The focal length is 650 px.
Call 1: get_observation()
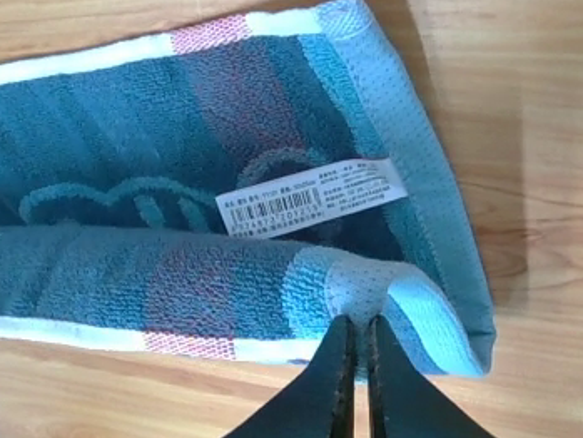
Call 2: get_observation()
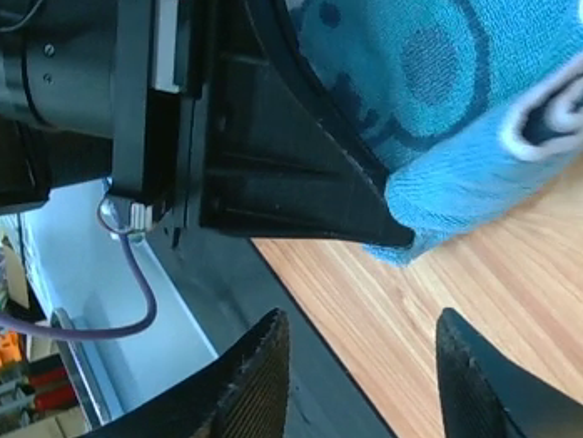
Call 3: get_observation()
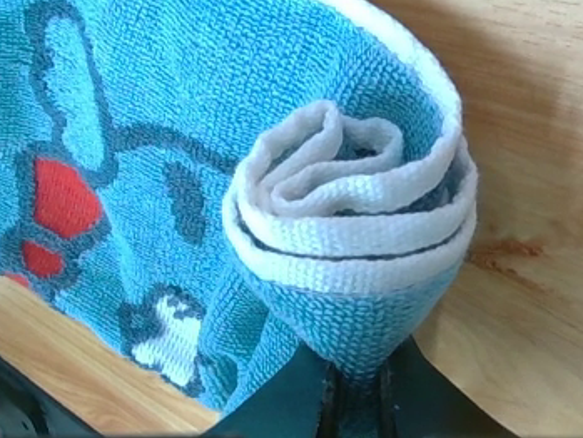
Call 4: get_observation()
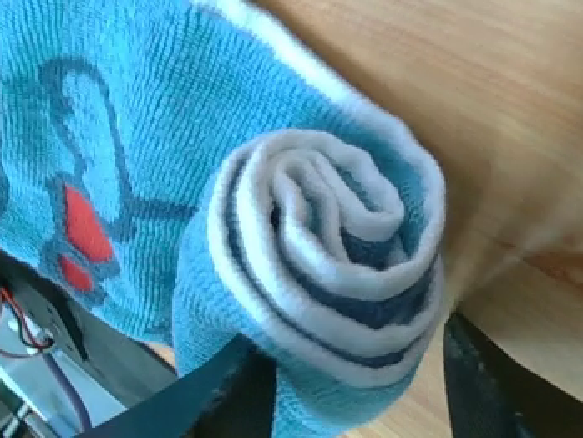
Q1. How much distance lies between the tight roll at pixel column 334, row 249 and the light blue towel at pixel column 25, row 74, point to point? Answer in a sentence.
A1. The tight roll at pixel column 334, row 249 and the light blue towel at pixel column 25, row 74 sit about 0.098 m from each other.

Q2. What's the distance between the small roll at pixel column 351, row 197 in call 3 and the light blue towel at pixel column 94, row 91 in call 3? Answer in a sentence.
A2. Between the small roll at pixel column 351, row 197 in call 3 and the light blue towel at pixel column 94, row 91 in call 3, the distance is 0.098 m.

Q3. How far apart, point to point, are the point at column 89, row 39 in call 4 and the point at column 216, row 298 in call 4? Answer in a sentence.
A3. The real-world distance between the point at column 89, row 39 in call 4 and the point at column 216, row 298 in call 4 is approximately 0.067 m.

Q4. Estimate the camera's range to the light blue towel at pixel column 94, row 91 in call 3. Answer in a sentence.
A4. Along the camera's viewing axis, the light blue towel at pixel column 94, row 91 in call 3 is 0.174 m out.

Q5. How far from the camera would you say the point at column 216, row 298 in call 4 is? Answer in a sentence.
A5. The distance from the camera to the point at column 216, row 298 in call 4 is 0.122 m.

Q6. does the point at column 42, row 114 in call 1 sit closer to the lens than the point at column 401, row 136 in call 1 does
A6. No.

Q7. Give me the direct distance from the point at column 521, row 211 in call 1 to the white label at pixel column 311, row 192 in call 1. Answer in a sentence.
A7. The estimated distance from the white label at pixel column 311, row 192 in call 1 to the point at column 521, row 211 in call 1 is 0.063 m.

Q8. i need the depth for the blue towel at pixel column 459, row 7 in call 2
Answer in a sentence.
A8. From where the picture was taken, the blue towel at pixel column 459, row 7 in call 2 is about 0.203 m away.

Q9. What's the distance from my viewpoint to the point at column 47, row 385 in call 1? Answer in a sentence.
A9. The depth of the point at column 47, row 385 in call 1 is 0.402 m.

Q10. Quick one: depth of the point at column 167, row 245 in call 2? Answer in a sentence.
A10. The distance between the lens and the point at column 167, row 245 in call 2 is 0.506 m.

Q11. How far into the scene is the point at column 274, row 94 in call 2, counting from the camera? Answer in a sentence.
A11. In camera coordinates, the point at column 274, row 94 in call 2 has a depth of 0.220 m.

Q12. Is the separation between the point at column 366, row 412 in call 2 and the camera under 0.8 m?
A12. Yes.

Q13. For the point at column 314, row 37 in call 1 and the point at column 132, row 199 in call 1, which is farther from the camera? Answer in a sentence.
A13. Checking the point at column 314, row 37 in call 1 against the point at column 132, row 199 in call 1, the farther from the camera turns out to be the point at column 132, row 199 in call 1.

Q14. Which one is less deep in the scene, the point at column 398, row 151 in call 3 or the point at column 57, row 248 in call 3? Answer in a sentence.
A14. Comparing how far the point at column 398, row 151 in call 3 and the point at column 57, row 248 in call 3 are from the camera, the nearer is the point at column 398, row 151 in call 3.

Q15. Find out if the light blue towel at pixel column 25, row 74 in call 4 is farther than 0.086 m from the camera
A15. Yes.

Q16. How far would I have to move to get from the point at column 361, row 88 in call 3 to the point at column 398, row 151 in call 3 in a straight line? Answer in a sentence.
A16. The estimated distance from the point at column 398, row 151 in call 3 to the point at column 361, row 88 in call 3 is 0.015 m.

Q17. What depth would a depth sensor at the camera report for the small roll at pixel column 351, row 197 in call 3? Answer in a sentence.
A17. The z-distance from the camera to the small roll at pixel column 351, row 197 in call 3 is 0.101 m.

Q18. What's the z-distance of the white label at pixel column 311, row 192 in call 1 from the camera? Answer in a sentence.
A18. From the lens, the white label at pixel column 311, row 192 in call 1 is about 0.197 m away.

